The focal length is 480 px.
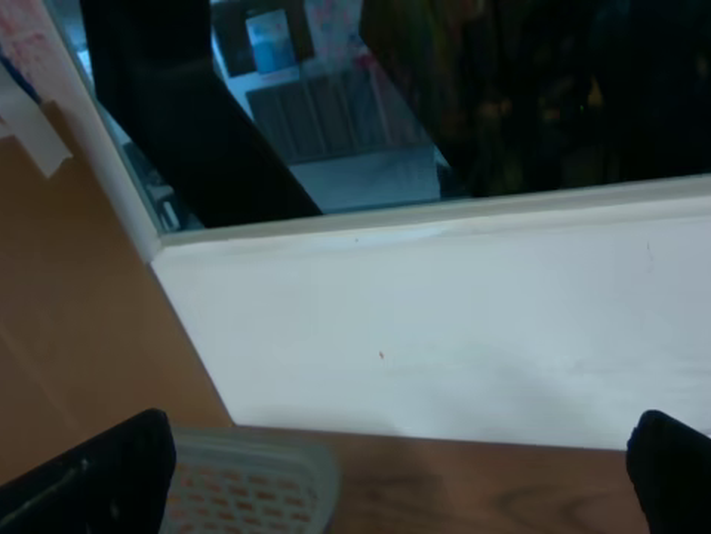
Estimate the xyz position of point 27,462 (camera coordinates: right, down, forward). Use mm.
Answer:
(-385, 230, 597)

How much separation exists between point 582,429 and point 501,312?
0.710 feet

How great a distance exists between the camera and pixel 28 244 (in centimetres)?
61.3

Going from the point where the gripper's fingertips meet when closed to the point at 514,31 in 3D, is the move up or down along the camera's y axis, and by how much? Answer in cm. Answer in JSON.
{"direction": "up", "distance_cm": 27.2}

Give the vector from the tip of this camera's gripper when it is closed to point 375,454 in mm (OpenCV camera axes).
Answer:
(26, 265, 671)

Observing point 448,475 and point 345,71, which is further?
point 448,475

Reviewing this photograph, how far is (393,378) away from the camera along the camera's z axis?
28.36 inches

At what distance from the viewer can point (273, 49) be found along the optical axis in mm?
576

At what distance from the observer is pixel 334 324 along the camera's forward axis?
0.709 metres

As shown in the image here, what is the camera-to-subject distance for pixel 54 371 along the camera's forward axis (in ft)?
2.070

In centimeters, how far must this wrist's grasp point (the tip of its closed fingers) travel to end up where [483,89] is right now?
49.3

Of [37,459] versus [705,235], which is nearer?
[705,235]

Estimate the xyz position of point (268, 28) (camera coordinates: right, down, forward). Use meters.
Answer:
(-0.099, -0.276, 0.565)

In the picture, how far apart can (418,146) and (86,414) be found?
55.6cm

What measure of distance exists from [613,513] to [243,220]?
633 mm

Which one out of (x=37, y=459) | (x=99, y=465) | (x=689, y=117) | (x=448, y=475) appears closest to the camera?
(x=99, y=465)

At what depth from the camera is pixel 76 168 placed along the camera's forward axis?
0.672m

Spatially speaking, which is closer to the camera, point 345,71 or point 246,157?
point 345,71

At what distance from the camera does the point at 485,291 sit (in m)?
0.587

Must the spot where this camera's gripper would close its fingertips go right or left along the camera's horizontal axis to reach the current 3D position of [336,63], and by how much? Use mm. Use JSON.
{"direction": "left", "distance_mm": 28}

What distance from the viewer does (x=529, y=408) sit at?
65.4 cm

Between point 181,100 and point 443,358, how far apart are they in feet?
1.631

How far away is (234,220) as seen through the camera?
2.403 ft

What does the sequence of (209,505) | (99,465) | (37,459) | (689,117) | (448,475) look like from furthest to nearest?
(448,475), (37,459), (209,505), (689,117), (99,465)

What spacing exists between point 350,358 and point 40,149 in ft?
1.606

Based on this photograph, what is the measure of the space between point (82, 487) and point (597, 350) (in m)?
0.604

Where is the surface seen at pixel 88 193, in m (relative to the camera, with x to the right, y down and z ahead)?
(-0.362, -0.100, 0.685)
